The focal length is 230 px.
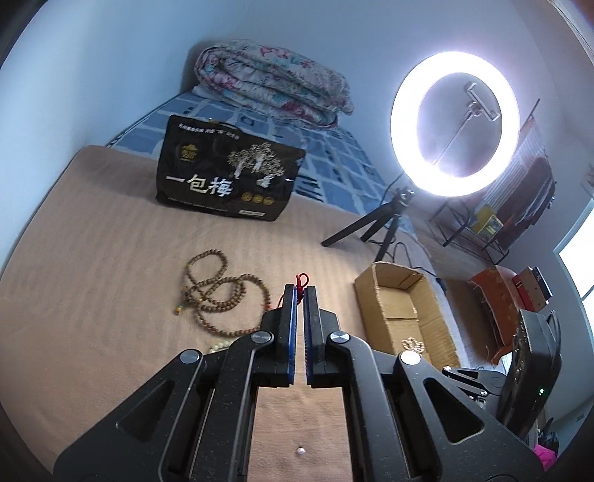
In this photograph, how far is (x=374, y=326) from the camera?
326 mm

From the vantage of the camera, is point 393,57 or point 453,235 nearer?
point 393,57

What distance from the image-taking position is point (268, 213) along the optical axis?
0.415m

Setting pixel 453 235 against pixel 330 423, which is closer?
pixel 330 423

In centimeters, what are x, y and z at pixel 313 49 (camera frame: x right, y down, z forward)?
(9.2, -111.0, 104.1)

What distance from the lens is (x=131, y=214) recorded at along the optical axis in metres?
0.296

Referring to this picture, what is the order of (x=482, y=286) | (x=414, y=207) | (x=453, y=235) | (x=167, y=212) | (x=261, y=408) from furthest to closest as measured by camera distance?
(x=414, y=207) > (x=453, y=235) > (x=482, y=286) > (x=167, y=212) > (x=261, y=408)

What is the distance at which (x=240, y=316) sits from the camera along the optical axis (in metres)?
0.283

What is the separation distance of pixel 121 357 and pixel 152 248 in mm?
164

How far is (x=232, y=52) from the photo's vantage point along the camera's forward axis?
670 millimetres

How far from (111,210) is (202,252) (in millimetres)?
178

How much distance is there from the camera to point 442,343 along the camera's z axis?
0.344 m

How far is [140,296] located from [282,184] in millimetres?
285

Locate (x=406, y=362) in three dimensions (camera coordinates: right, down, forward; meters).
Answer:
(0.036, 0.042, 0.061)

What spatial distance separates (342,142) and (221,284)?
3.550ft

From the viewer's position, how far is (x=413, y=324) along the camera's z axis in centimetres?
40.3

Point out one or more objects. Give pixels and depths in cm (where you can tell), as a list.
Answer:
- red string cord (302, 280)
- ring light (452, 123)
- folded quilt (274, 81): 81.4 cm

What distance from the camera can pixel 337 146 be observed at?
103.4 cm
